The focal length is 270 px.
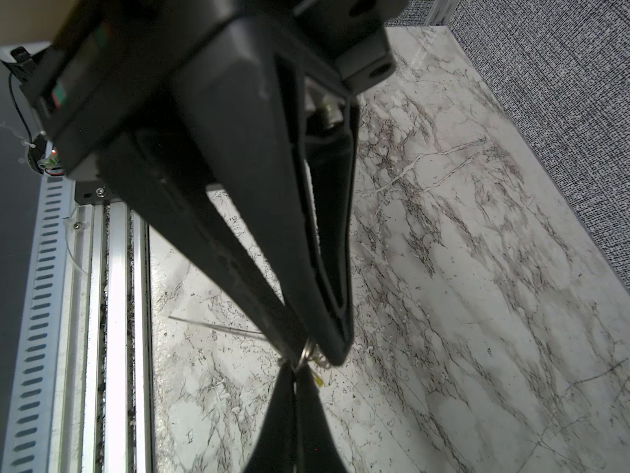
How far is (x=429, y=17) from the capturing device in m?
0.708

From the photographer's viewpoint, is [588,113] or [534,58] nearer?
[588,113]

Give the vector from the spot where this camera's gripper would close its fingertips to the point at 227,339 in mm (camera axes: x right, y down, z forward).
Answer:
(-100, 70, 225)

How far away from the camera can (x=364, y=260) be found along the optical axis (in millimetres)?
394

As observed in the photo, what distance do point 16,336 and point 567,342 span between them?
2.310 feet

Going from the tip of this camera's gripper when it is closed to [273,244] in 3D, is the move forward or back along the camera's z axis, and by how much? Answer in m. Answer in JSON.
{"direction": "back", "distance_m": 0.035}

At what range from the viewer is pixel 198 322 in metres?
0.320

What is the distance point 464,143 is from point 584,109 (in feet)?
0.658

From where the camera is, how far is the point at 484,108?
576 mm

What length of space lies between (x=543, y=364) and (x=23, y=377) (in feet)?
2.070

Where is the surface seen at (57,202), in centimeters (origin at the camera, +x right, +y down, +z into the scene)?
(-35.4, -4.4, 33.7)

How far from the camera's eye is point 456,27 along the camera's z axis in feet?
2.212

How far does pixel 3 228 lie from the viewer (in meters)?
0.313

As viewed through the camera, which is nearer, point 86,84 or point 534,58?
point 86,84

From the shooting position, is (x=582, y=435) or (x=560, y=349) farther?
(x=560, y=349)

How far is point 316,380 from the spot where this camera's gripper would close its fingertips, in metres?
0.256

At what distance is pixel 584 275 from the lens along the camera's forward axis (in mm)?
459

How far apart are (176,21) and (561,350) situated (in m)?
0.544

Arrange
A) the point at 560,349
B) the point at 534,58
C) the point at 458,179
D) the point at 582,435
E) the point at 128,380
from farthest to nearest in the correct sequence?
the point at 534,58, the point at 458,179, the point at 560,349, the point at 582,435, the point at 128,380

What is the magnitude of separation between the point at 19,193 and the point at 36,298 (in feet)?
0.492

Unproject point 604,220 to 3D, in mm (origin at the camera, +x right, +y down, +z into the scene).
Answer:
(505, -28, 502)

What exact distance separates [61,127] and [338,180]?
0.081m

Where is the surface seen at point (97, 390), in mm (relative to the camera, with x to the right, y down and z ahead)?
(-239, 157, 278)

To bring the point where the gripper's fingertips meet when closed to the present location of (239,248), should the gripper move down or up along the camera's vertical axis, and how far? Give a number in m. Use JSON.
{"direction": "up", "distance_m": 0.044}

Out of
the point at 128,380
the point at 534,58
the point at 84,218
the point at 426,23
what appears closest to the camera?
the point at 128,380

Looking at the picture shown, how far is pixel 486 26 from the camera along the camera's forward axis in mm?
617

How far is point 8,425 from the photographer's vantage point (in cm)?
25.1
